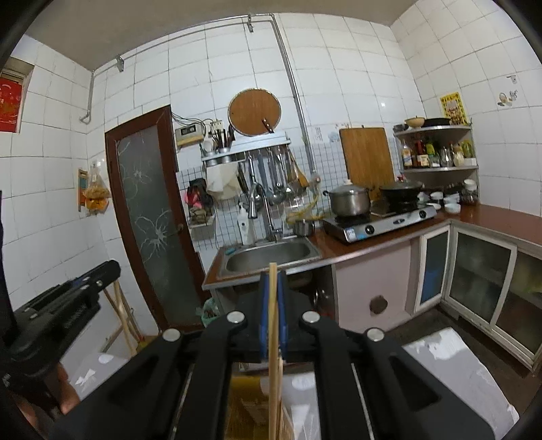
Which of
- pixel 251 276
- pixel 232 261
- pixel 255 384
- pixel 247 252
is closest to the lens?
pixel 255 384

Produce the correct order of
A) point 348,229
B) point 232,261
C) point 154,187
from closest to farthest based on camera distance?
point 348,229
point 232,261
point 154,187

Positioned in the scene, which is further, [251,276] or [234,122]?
[234,122]

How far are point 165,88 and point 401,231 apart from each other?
1.90 m

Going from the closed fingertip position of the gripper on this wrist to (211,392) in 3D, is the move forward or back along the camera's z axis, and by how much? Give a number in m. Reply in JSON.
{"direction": "back", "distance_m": 0.090}

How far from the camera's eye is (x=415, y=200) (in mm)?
1130

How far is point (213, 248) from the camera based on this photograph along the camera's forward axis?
57.95 inches

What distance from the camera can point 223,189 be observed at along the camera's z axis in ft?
4.08

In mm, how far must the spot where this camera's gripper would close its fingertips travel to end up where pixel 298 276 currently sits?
942

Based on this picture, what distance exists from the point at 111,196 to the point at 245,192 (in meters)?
1.12

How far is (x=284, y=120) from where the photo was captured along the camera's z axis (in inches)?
53.30

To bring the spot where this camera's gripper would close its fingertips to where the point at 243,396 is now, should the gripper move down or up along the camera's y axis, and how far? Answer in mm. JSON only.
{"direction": "down", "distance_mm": 210}

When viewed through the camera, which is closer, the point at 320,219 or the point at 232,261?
the point at 232,261

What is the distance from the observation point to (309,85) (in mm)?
1321

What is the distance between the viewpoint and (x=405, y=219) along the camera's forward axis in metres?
1.03

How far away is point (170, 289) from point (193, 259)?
1.244 ft

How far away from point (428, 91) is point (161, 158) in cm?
243.8

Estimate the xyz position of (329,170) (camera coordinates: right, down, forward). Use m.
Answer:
(0.421, -0.375, 1.441)

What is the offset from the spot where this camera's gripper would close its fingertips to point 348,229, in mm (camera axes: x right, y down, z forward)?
(386, 0, 881)

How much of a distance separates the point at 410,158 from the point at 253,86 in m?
1.37

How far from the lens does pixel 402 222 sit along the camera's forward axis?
3.356 feet

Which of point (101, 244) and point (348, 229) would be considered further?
point (101, 244)

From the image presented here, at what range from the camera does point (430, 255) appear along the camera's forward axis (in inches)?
39.82

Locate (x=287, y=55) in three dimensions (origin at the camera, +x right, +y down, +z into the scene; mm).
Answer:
(128, -1315, 1254)

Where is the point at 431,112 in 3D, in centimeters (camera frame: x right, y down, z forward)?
(153.3, -105.6, 134.1)

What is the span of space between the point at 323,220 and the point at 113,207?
163.0cm

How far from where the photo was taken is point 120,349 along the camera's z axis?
1.14m
